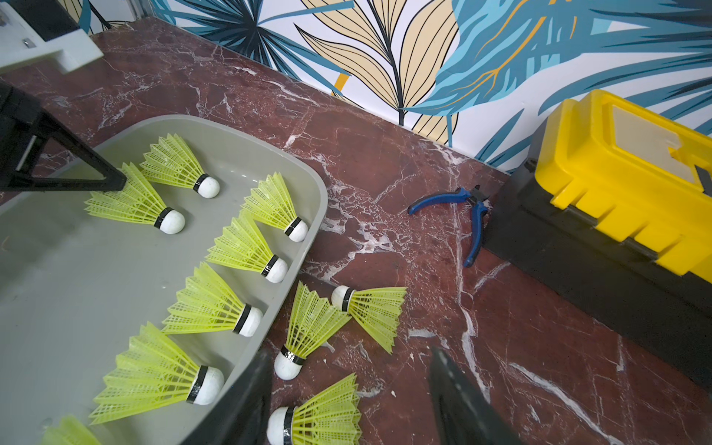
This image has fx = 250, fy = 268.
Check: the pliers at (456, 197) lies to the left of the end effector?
no
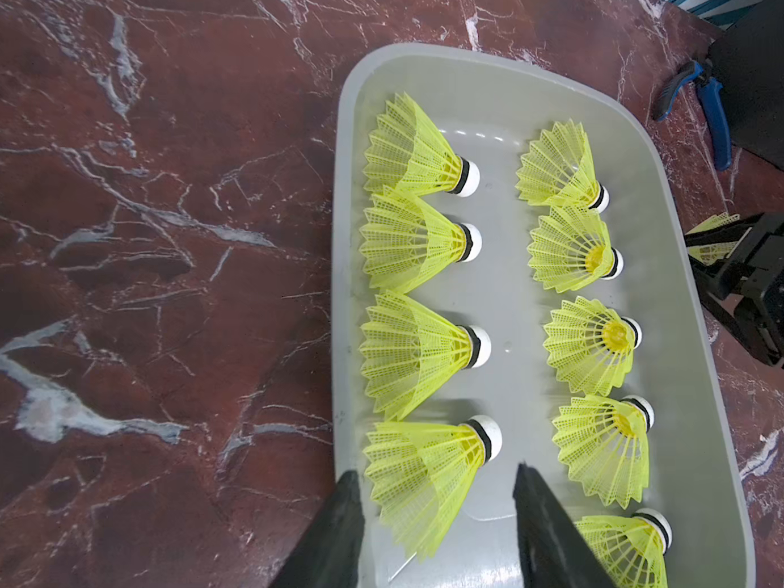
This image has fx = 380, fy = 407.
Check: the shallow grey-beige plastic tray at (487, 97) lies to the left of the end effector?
no
